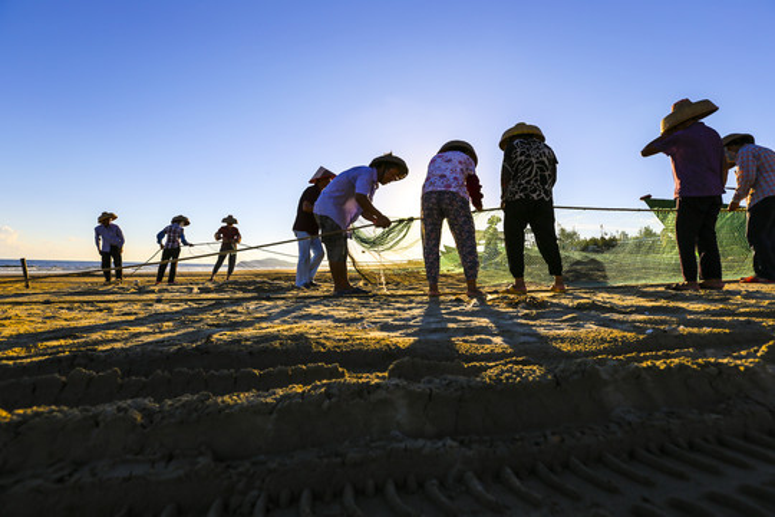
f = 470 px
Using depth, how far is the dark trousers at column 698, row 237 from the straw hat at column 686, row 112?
1.15 meters.
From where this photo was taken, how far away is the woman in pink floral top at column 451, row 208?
4.14 meters.
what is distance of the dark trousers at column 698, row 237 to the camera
4.39 meters.
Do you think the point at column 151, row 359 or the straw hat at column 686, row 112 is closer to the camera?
The point at column 151, row 359.
